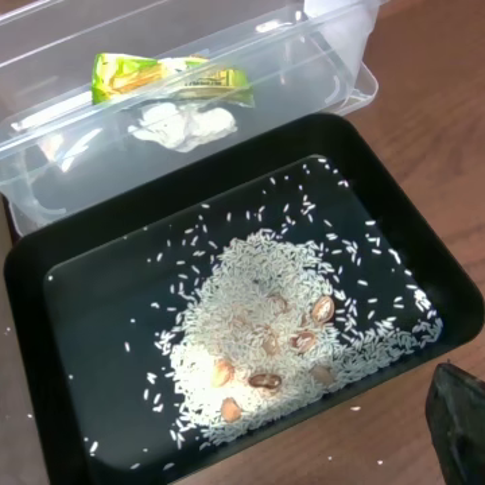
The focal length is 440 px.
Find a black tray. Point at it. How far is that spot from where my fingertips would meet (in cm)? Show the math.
Where the fingertips would meet: at (205, 401), depth: about 9.5 cm
Black tray: at (85, 275), depth: about 32.9 cm
Forward = object depth - fingertip depth = 32.9 - 9.5 = 23.4 cm
Right of the fingertips: about -9.0 cm
Down from the fingertips: about -0.9 cm
Distance = sqrt(forward^2 + right^2 + down^2) = sqrt(23.4^2 + (-9.0)^2 + (-0.9)^2) = 25.1 cm
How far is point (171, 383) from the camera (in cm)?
28.8
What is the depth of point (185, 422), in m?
0.277
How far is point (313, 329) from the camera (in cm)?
29.0
